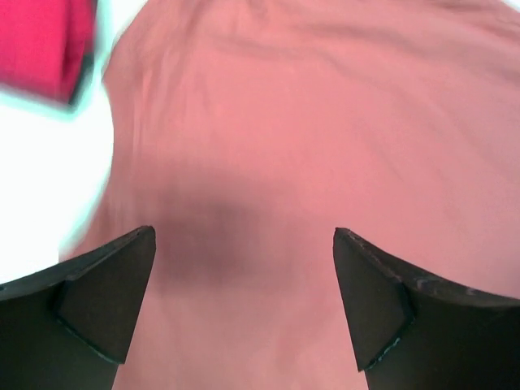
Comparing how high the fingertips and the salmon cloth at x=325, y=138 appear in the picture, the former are lower.
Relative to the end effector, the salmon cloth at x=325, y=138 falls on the right.
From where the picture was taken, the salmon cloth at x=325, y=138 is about 0.288m away.
